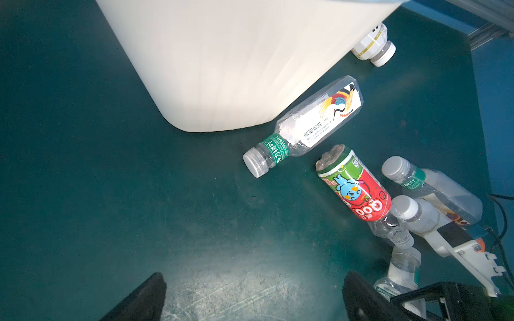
### pointing line of jaws within 5 centimeters of the cream bin at (222, 55)
Reply YES or NO.
NO

### Tell me whether the jaws would still fall short of the cream bin at (222, 55) once pushed 11 centimeters along their axis. Reply YES or NO.
NO

